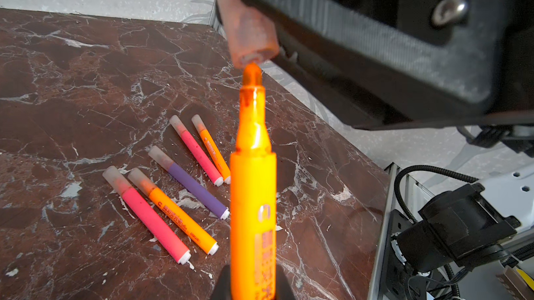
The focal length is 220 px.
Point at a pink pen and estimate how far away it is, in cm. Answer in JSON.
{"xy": [161, 231], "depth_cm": 23.4}
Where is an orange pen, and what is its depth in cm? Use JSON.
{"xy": [253, 160], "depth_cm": 6.2}
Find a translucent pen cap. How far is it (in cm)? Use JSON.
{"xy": [120, 184], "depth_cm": 24.8}
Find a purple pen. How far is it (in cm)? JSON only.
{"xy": [194, 187], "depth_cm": 28.9}
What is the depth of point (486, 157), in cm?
53.5
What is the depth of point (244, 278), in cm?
6.6
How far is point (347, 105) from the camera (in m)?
0.087
